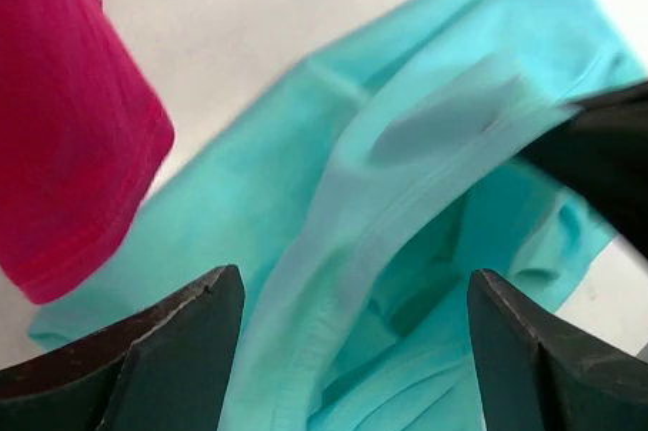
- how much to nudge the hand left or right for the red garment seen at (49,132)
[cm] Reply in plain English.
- The left-right offset of the red garment seen at (49,132) with respect to the end effector is 5.8 cm to the left.
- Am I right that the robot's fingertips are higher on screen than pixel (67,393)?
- Yes.
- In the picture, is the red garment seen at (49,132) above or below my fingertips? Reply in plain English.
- In the picture, the red garment seen at (49,132) is above the fingertips.
